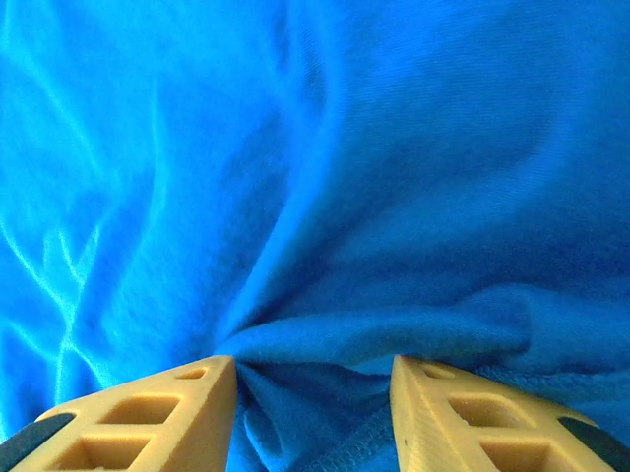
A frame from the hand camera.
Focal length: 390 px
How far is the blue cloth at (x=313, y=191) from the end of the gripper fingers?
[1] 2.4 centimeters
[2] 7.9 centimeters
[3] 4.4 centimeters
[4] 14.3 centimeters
3
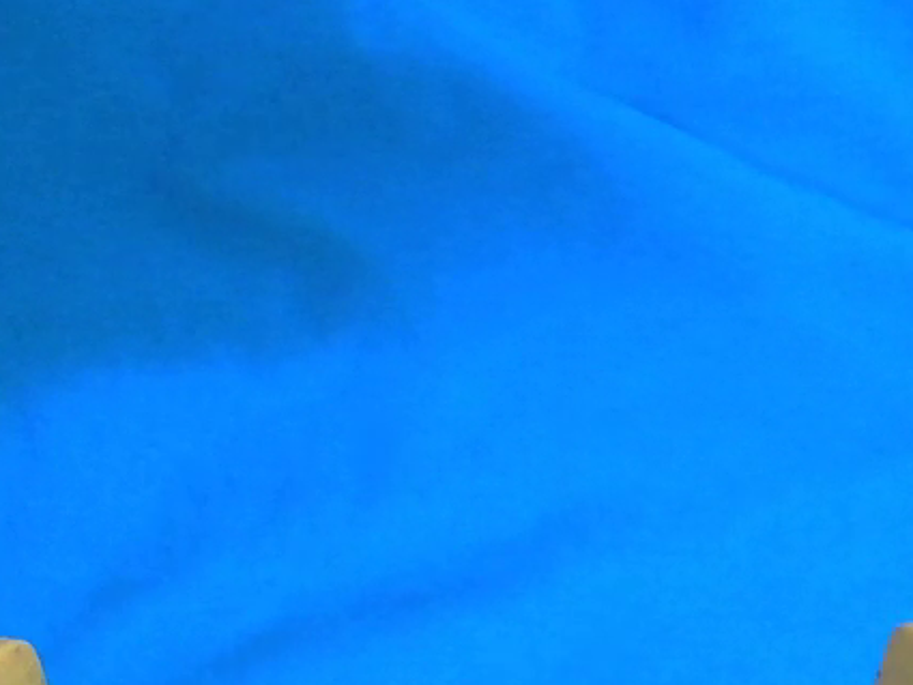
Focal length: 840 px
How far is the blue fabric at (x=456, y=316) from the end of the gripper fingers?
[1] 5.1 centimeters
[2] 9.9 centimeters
2
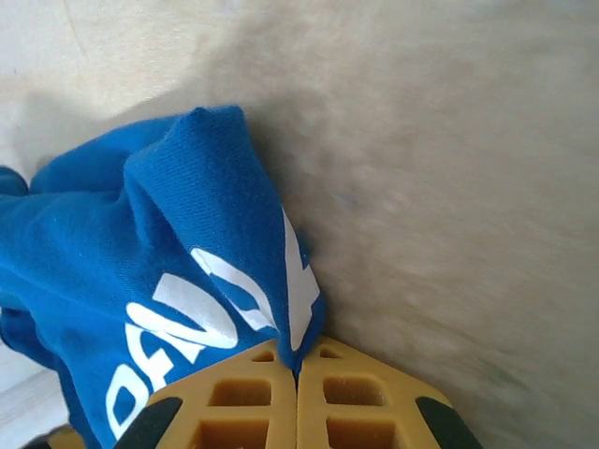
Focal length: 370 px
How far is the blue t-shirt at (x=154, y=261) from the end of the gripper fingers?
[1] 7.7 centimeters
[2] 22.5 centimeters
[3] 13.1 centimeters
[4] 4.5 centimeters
4
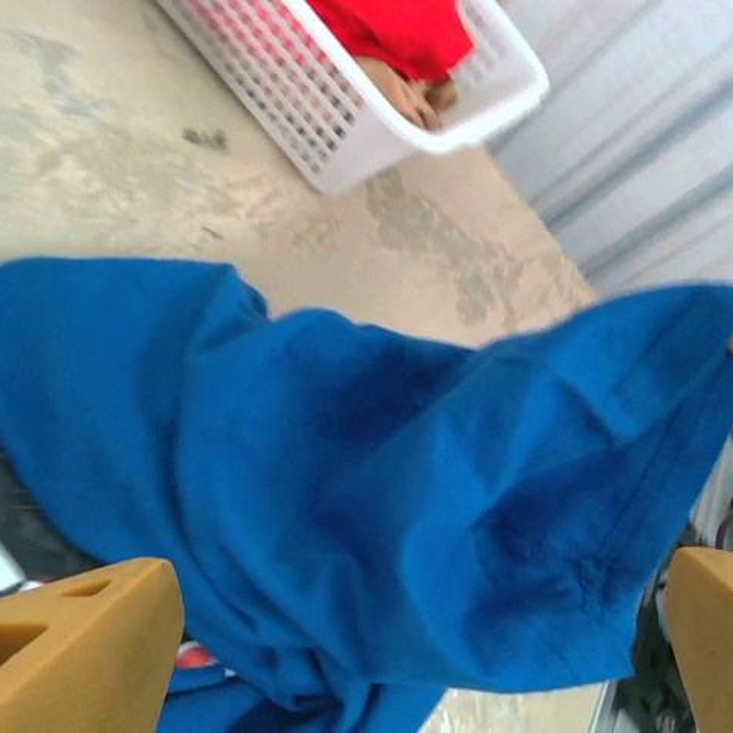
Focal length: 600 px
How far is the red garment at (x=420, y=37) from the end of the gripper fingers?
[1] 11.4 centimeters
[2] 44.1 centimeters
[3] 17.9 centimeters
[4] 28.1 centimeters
2
